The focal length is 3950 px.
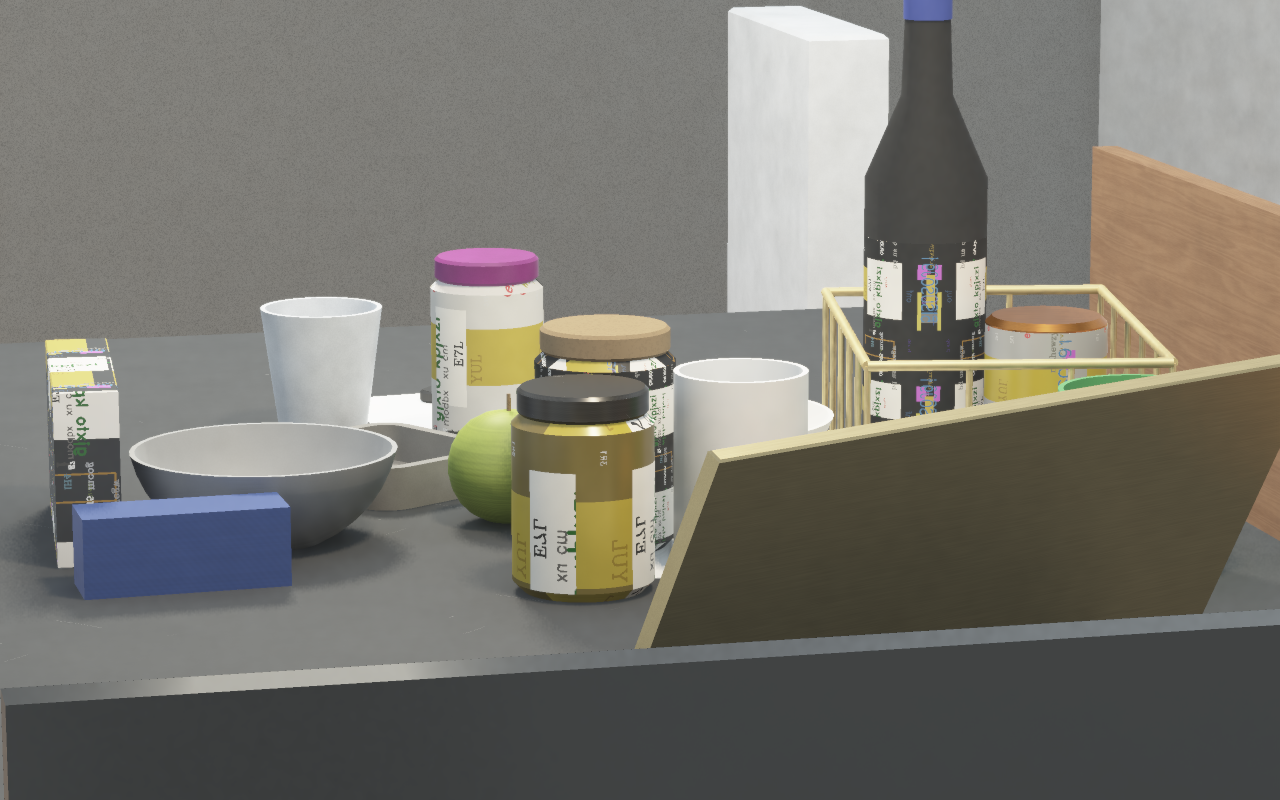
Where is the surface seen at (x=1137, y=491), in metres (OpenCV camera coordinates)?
(0.220, 0.040, 1.746)

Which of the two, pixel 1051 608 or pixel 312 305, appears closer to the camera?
pixel 1051 608

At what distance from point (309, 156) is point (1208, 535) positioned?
3.96 m

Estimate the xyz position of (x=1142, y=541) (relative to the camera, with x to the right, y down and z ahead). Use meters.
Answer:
(0.225, 0.064, 1.774)

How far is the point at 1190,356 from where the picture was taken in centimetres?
292.5

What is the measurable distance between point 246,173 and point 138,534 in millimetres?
3501

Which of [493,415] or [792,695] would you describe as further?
[493,415]

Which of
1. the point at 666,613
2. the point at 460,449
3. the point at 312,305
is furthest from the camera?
the point at 312,305

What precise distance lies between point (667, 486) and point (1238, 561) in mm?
327

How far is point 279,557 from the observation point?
2.18 meters

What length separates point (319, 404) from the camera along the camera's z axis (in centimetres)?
254.8

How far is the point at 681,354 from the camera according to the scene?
288.0 centimetres

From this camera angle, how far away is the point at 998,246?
20.595 ft

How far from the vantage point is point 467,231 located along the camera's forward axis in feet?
19.07

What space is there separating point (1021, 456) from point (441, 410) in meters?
0.89

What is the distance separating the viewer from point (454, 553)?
2264 millimetres

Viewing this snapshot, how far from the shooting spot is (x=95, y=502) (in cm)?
222.5

